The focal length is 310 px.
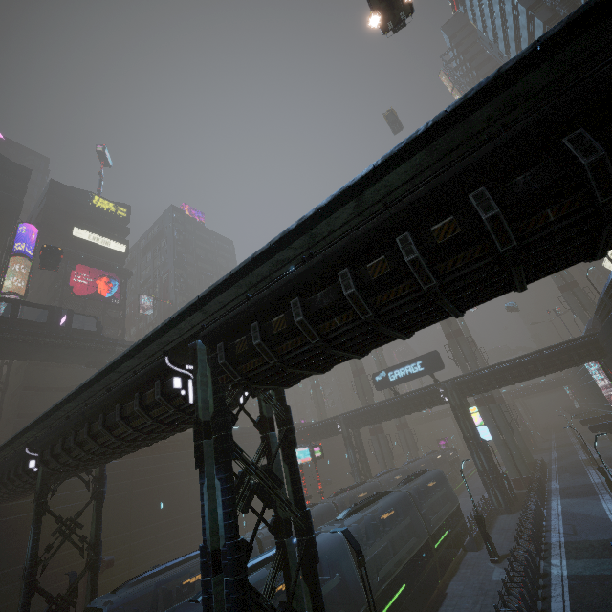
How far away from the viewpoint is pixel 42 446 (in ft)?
48.8

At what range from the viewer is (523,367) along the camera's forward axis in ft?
94.5

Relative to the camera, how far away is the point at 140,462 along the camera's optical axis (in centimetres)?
3047

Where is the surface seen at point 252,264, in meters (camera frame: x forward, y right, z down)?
(6.96, -1.21, -0.95)

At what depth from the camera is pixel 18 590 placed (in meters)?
21.2

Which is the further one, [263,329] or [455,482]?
[455,482]

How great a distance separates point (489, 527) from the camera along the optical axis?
81.7 feet

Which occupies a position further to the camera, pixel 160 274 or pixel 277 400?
pixel 160 274

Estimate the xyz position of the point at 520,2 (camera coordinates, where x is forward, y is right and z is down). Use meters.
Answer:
(30.77, 21.58, -30.53)

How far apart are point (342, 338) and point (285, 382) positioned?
3.12m

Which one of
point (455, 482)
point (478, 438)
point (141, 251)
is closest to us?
point (478, 438)

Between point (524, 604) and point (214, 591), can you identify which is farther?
point (524, 604)

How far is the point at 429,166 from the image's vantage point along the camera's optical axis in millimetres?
5578

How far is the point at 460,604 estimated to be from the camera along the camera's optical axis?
1538cm

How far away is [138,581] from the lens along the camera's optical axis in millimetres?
13414

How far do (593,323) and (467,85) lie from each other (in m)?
58.2

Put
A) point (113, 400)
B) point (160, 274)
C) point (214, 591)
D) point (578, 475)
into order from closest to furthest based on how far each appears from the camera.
1. point (214, 591)
2. point (113, 400)
3. point (578, 475)
4. point (160, 274)

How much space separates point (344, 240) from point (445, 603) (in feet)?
66.5

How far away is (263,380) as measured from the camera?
8.60m

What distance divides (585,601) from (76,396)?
23.2 metres

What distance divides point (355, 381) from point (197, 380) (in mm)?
42898

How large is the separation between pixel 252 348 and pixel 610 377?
3528 cm

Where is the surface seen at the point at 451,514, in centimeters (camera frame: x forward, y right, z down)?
(2319, 1105, 1583)
